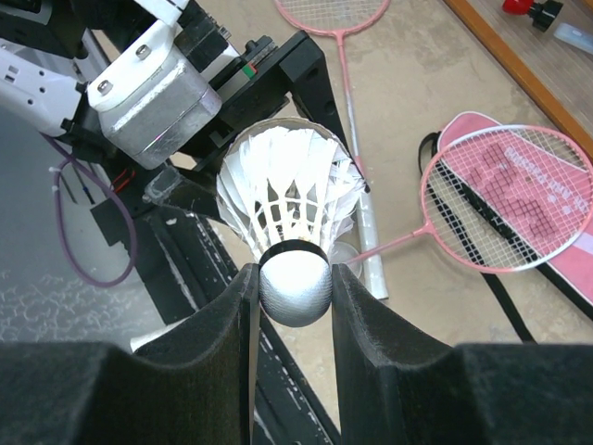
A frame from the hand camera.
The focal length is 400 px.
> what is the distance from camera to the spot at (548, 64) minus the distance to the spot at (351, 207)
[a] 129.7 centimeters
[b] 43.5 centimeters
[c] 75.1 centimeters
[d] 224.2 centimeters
b
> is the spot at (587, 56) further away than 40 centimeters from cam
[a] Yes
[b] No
a
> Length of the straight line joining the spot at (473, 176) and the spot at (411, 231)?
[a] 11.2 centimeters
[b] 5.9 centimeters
a
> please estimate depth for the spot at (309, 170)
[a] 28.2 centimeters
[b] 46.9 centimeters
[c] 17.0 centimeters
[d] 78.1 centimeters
c
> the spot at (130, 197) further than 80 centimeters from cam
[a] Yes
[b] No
b
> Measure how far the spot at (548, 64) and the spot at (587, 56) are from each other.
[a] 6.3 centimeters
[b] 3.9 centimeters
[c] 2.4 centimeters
a
